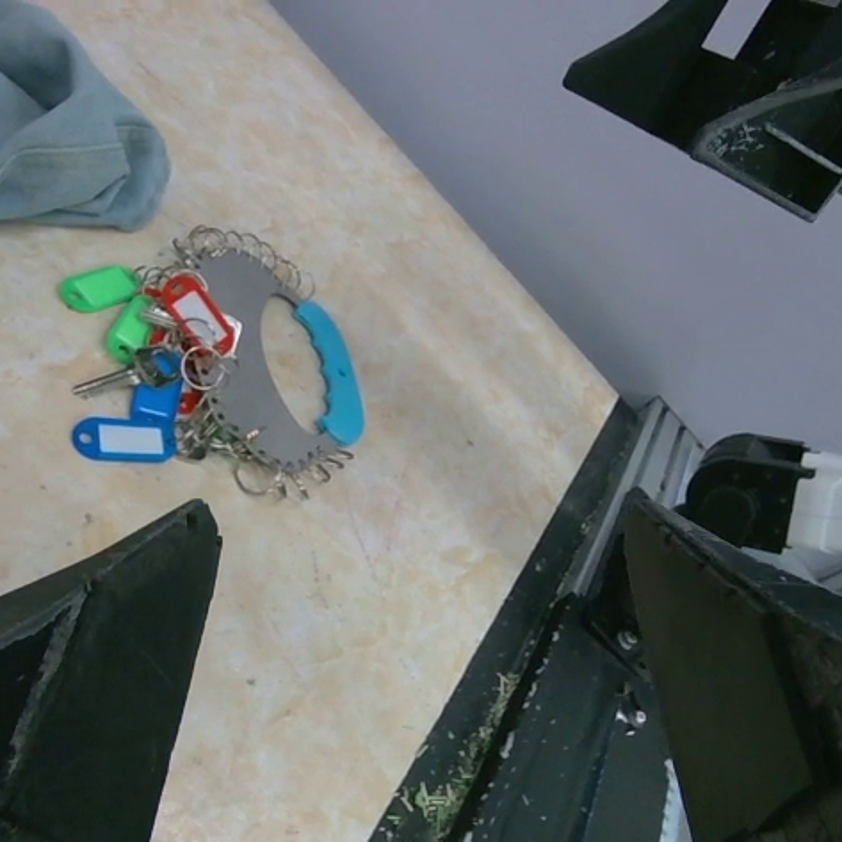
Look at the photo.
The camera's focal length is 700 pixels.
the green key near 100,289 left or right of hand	left
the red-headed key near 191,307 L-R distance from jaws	5 inches left
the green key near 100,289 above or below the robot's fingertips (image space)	above
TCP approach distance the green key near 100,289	8 inches
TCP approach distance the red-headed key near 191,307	8 inches
